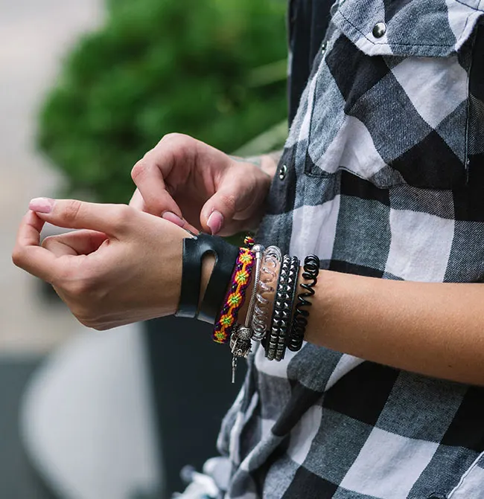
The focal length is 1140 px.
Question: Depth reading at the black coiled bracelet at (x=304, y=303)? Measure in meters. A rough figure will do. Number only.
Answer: 0.66

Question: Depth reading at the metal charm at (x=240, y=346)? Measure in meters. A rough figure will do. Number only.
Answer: 0.68

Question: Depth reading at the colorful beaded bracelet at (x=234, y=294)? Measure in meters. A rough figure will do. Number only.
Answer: 0.66

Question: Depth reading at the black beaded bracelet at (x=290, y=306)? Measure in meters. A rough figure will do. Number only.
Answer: 0.66

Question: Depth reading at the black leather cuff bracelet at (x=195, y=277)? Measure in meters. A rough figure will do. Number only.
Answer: 0.66

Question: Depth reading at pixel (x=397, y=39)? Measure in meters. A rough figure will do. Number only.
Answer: 0.65

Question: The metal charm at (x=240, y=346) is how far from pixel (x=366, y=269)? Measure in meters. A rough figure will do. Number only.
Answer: 0.09

